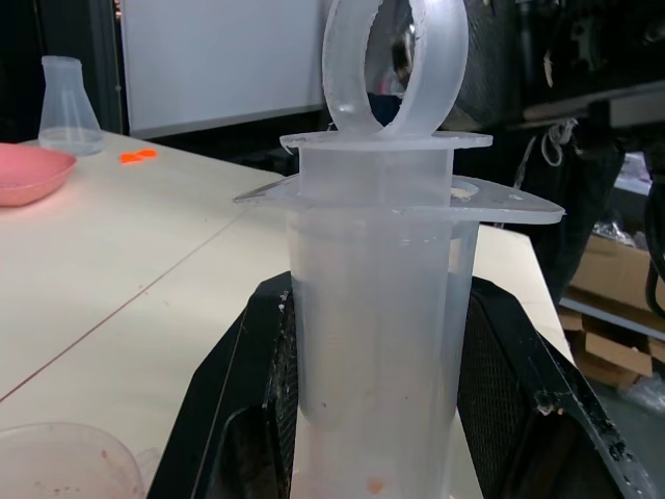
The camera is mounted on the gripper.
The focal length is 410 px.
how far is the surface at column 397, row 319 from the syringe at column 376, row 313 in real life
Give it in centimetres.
about 0.4 cm
